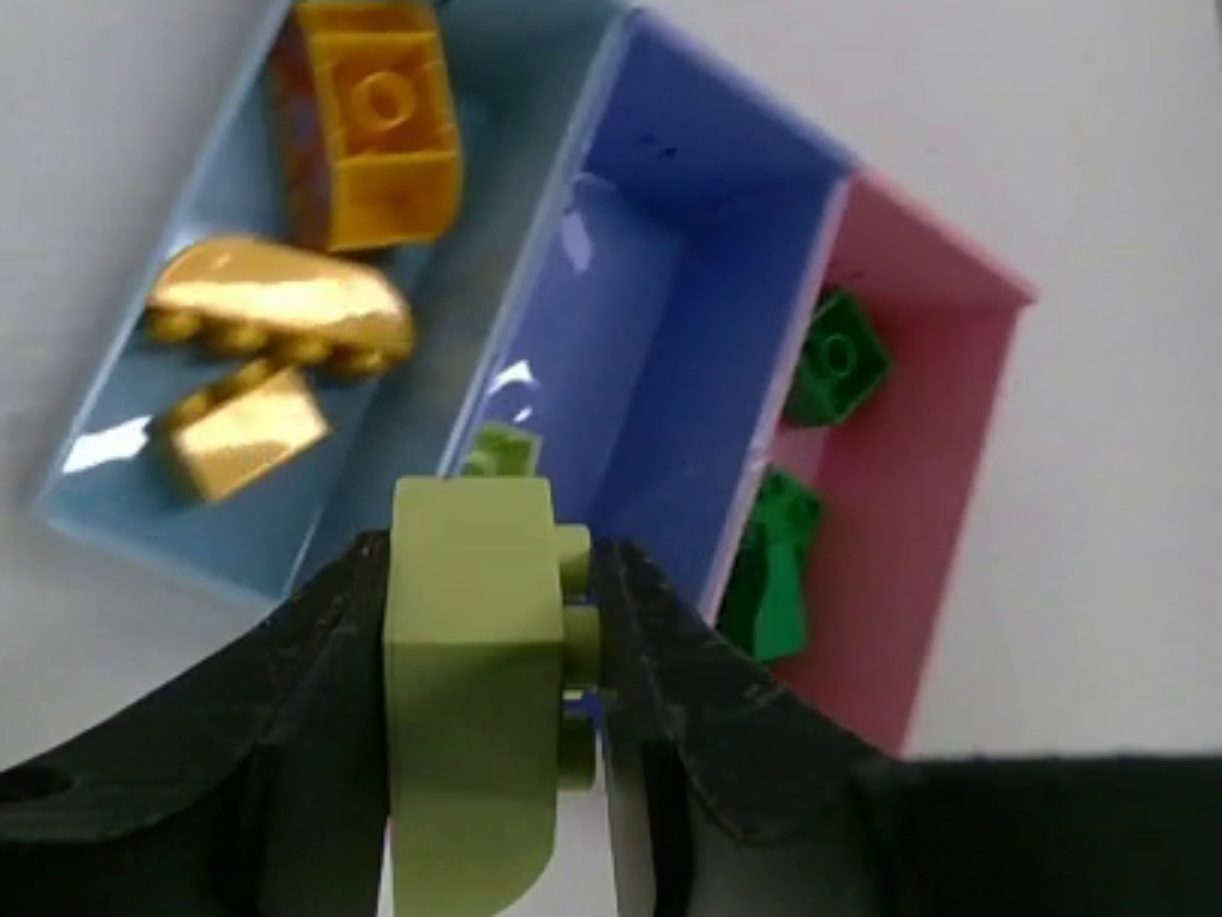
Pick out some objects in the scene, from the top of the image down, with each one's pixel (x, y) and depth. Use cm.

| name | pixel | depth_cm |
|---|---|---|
| green toy block | [842, 361] | 37.5 |
| green toy block | [497, 449] | 31.4 |
| pink box | [893, 482] | 35.7 |
| green toy block | [760, 612] | 33.9 |

